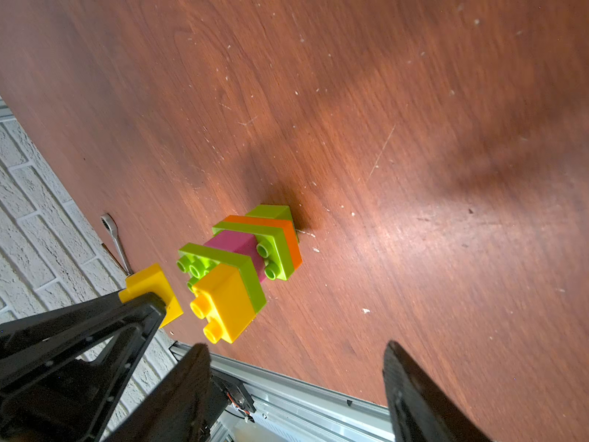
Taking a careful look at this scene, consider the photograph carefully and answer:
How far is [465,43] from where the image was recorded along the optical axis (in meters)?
0.088

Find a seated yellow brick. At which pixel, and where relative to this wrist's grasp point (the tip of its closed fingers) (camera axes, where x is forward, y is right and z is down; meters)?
(223, 302), offset (0.028, -0.037, -0.011)

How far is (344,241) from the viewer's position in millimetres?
163

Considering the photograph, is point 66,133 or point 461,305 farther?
point 66,133

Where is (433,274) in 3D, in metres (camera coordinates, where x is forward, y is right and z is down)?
(0.137, 0.078, 0.028)

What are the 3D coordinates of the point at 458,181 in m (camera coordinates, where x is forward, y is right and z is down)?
(0.109, 0.073, -0.017)

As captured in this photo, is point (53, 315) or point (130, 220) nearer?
point (53, 315)

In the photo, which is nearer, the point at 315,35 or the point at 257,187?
the point at 315,35

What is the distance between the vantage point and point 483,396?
0.156 metres

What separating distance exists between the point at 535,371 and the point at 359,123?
0.152m

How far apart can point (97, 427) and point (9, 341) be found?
0.064 meters

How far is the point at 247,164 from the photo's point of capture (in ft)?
0.604

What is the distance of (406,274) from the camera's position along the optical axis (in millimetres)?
148

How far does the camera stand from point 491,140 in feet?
0.314

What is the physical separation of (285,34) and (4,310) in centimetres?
85.1

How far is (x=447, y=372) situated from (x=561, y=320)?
7.7 centimetres

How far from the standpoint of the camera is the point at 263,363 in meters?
0.356

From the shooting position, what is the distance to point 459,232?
118 mm
